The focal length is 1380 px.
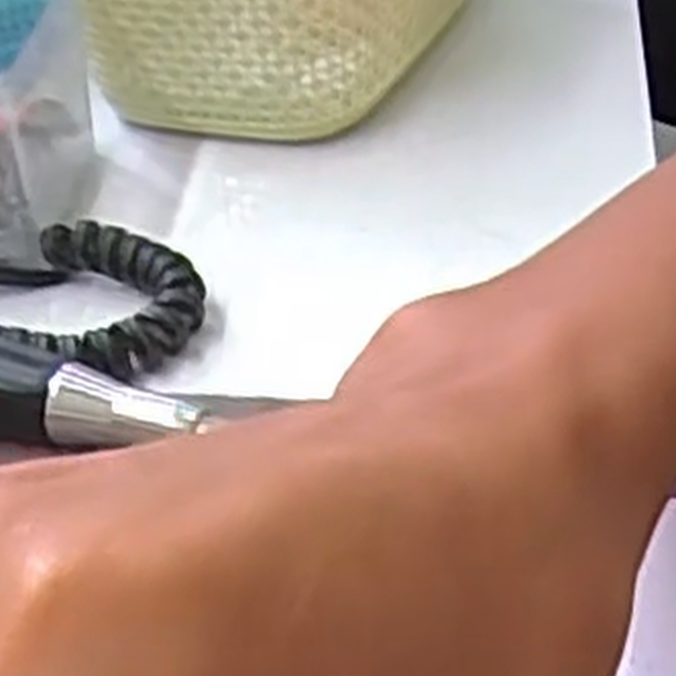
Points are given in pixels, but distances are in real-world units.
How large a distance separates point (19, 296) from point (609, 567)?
254 mm

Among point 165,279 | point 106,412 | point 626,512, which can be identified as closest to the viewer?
point 626,512

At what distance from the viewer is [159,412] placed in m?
0.32

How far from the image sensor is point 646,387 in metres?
0.19

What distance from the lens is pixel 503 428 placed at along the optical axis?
17.7 cm

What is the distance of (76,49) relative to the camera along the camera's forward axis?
0.44m

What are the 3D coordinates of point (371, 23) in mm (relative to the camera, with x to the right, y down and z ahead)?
(10, -96, 425)

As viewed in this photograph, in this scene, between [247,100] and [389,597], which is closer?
[389,597]

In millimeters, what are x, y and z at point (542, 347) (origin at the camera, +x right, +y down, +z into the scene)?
(29, 1, 196)

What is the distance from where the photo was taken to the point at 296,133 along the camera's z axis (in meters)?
0.44

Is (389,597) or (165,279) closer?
(389,597)

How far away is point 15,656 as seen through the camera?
0.398 ft

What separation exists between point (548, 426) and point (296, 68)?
0.26 meters

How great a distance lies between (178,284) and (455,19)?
17.8 centimetres

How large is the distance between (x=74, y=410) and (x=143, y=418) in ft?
0.06

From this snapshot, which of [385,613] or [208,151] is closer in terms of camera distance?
[385,613]

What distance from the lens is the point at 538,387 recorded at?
186mm

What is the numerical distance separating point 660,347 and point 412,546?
0.07 meters

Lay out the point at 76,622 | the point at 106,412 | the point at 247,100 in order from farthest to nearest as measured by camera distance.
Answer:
the point at 247,100
the point at 106,412
the point at 76,622

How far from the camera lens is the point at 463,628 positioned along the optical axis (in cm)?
14.8

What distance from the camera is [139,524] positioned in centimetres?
13.6

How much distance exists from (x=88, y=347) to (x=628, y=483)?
0.19m

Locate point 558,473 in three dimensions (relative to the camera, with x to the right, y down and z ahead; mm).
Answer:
(28, 17, 175)
